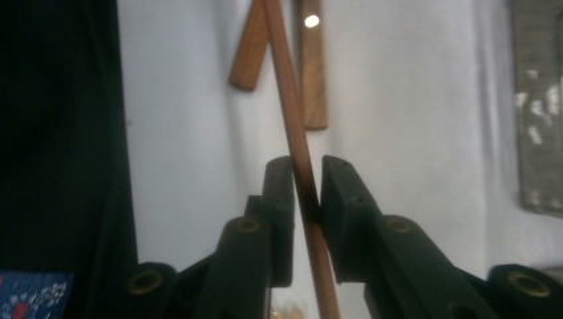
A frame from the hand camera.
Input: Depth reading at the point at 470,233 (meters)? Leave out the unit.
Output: 0.186
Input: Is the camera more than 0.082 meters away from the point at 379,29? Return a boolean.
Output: True
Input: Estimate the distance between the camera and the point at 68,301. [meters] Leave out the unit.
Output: 0.196
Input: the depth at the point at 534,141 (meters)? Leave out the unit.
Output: 0.175
